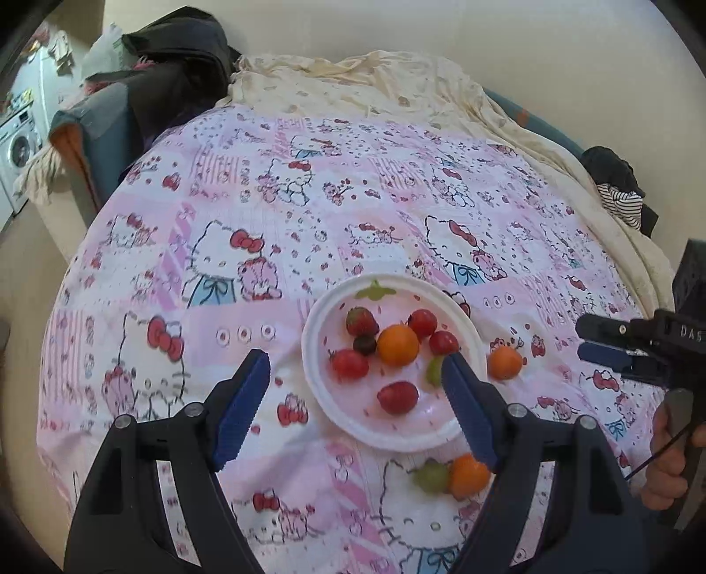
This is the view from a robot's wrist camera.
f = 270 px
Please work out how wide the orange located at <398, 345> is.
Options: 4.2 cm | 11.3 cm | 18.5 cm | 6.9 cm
4.2 cm
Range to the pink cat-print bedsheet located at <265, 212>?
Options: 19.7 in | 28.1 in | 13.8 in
13.8 in
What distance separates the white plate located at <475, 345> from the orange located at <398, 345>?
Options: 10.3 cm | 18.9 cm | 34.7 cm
10.3 cm
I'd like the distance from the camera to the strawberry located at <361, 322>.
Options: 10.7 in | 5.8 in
10.7 in
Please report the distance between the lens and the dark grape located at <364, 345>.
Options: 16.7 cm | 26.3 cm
26.3 cm
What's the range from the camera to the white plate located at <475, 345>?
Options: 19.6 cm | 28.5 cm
28.5 cm
